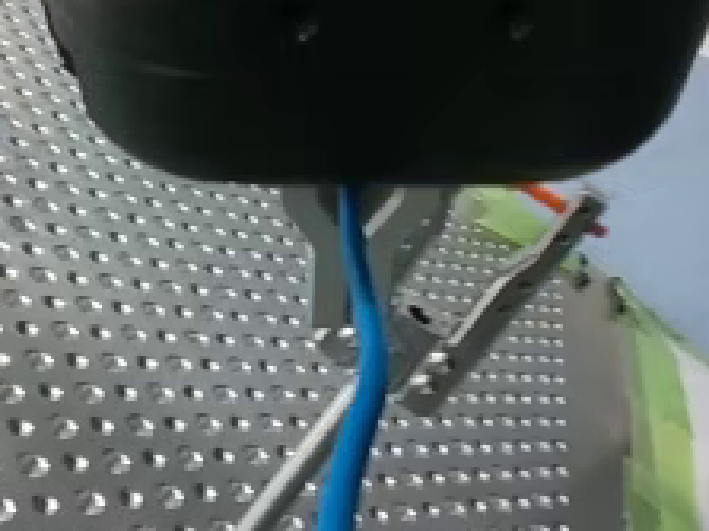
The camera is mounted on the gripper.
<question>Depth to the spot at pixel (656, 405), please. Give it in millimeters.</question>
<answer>568 millimeters.</answer>
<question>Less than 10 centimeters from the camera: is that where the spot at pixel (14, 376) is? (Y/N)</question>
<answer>N</answer>
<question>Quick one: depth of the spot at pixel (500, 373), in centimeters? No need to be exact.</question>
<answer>Somewhere near 49 centimeters.</answer>
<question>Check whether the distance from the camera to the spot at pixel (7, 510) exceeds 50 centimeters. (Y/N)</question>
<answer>N</answer>
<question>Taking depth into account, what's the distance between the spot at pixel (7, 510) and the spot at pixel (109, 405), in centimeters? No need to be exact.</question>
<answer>Looks like 6 centimeters.</answer>
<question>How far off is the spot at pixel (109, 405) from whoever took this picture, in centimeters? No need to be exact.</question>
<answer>Looks like 32 centimeters.</answer>
